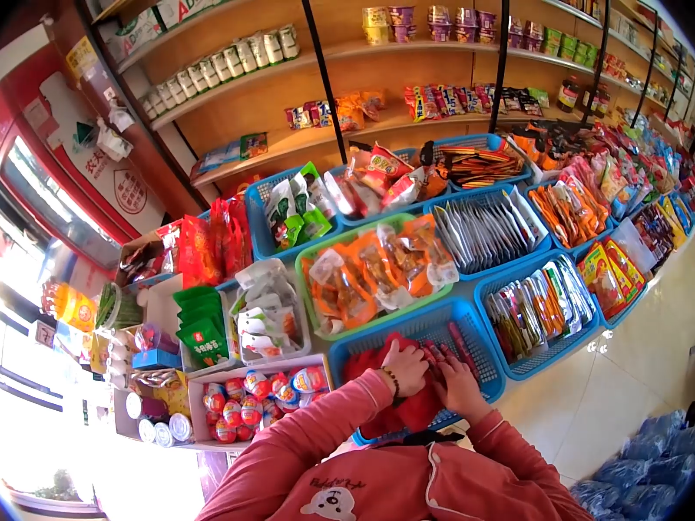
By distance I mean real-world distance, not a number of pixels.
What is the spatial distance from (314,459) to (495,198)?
2.502 feet

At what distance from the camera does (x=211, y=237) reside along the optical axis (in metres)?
0.70

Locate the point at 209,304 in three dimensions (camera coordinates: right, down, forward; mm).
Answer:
(-315, 100, 552)

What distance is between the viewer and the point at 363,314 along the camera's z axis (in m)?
0.56

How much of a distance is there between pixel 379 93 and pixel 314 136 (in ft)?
1.56

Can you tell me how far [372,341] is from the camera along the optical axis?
56.7 cm

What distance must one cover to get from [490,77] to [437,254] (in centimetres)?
154.1

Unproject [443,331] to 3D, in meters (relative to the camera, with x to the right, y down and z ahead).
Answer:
(0.227, 0.168, 0.591)

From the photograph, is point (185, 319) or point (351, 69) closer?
point (185, 319)

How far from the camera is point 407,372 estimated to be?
428mm

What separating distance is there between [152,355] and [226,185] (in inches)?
62.14

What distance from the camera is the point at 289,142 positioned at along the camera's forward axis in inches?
57.64

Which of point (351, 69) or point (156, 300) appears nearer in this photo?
point (156, 300)

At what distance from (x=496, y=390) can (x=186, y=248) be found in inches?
34.79

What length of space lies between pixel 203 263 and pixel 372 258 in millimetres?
462

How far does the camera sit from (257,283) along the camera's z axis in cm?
56.2

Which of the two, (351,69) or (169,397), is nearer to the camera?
(169,397)

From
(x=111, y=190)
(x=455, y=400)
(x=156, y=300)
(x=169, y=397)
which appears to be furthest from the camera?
(x=111, y=190)

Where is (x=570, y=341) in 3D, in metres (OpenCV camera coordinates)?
(0.540, 0.194, 0.458)

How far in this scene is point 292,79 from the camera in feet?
4.09

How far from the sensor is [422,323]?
57.5cm

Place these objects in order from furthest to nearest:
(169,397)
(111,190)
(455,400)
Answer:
(111,190) > (169,397) > (455,400)

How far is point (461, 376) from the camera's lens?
44.0 cm
